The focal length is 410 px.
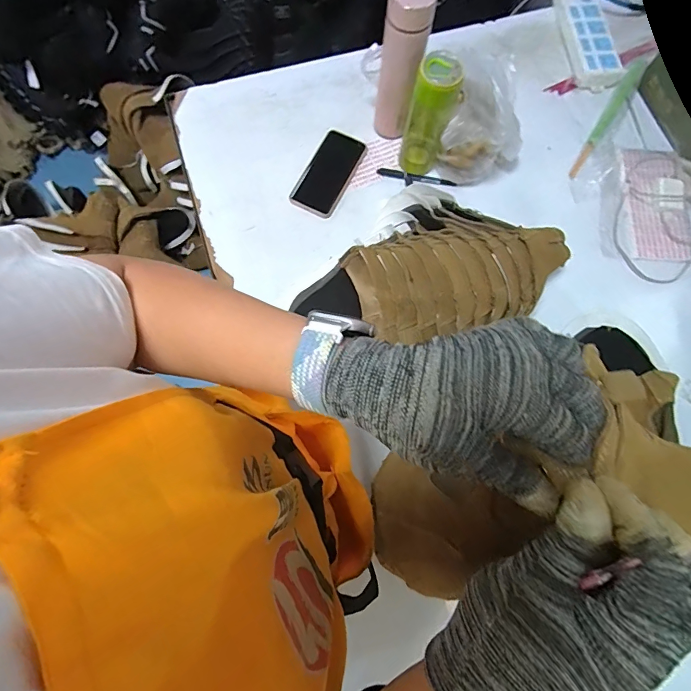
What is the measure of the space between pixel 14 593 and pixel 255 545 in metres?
0.13

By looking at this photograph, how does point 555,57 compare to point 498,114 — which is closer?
point 498,114

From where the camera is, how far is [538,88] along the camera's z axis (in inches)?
32.06

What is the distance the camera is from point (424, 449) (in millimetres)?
215

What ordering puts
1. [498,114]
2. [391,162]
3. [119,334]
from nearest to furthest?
[119,334] < [498,114] < [391,162]

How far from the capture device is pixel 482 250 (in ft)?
1.73

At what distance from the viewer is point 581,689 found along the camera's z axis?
176 mm

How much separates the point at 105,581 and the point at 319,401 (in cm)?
12.9

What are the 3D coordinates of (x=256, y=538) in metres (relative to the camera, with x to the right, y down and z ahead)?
(-0.056, 0.120, 0.254)

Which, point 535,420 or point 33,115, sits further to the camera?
point 33,115

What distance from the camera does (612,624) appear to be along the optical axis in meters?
0.18

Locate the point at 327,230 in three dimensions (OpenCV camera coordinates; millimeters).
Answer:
(-31, -200, 710)

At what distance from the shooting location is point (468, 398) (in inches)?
8.02

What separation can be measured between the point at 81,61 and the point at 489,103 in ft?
4.61

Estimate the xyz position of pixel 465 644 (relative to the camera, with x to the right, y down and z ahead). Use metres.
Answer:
(0.061, 0.152, 0.207)

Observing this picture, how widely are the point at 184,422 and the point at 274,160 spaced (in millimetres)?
636

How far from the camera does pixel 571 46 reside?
31.71 inches

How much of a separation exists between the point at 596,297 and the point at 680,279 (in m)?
0.16

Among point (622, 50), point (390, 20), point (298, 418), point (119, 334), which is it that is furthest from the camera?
point (622, 50)

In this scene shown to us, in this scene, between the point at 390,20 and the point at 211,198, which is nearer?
the point at 390,20

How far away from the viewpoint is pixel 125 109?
1256mm

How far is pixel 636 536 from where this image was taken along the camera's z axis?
18.5cm

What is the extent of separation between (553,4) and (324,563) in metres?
1.14
